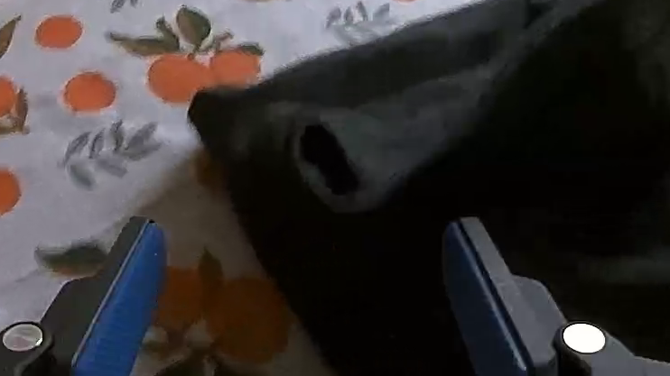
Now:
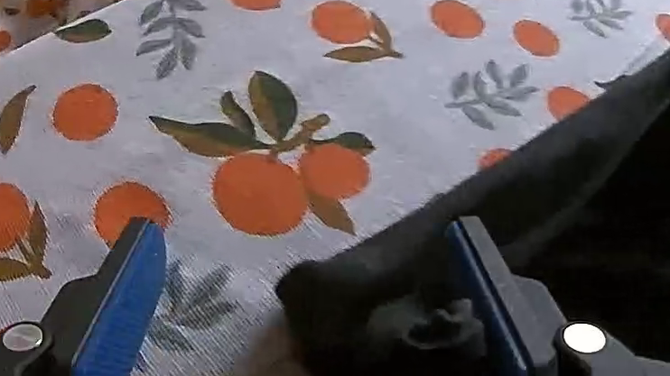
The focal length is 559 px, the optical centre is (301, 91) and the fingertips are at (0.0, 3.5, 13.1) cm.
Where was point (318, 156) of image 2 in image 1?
[223, 57]
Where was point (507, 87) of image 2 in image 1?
[372, 17]
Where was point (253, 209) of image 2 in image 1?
[175, 87]
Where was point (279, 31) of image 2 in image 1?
out of view
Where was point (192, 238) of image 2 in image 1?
[132, 105]
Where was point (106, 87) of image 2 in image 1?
[74, 17]
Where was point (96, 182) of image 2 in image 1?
[65, 74]
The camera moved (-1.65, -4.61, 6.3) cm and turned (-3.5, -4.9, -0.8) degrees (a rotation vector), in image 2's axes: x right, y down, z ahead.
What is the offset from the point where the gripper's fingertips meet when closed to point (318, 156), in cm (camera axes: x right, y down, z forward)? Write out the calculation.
In image 1: (223, 57)
Lens distortion: small
With the camera's turn undone = (223, 57) rotated by (3.5, 4.9, 0.8) degrees = (272, 22)
Shift in y = 22 − 156 = -134 px
Pixels from centre = 22 − 91 = -69 px
Depth = (focal length × move down − pixels from centre × move ahead) / shift = (559 × (-4.61) − (-69) × 6.3) / (-134) = (-2576.99 − (-434.7)) / (-134) = -2142.29 / (-134) = 16.0 cm
Right of the camera = (x − centre x) × depth / focal length = (318 − 301) × 16.0 / 559 = 0.5 cm
Down from the camera = (y − centre y) × depth / focal length = (156 − 91) × 16.0 / 559 = 1.9 cm
From the fingertips = (right, down, depth) − fingertips = (0.5, 1.9, 16.0) − (0.0, 3.5, 13.1) = (0.5, -1.6, 2.9) cm
Would closing now pinch that exact spot? no
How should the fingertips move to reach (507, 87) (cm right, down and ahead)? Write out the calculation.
In image 1: (372, 17)
Lens distortion: small
With the camera's turn undone = (372, 17) rotated by (3.5, 4.9, 0.8) degrees = (424, -18)
Shift in y = -18 − 87 = -105 px
Pixels from centre = -18 − 91 = -109 px
Depth = (focal length × move down − pixels from centre × move ahead) / shift = (559 × (-4.61) − (-109) × 6.3) / (-105) = (-2576.99 − (-686.7)) / (-105) = -1890.29 / (-105) = 18.0 cm
Right of the camera ≈ 7.0 cm
Down from the camera ≈ -0.2 cm
From the fingertips = (right, down, depth) − fingertips = (7.0, -0.2, 18.0) − (0.0, 3.5, 13.1) = (7.0, -3.7, 4.9) cm
Would closing now pinch that exact spot? no
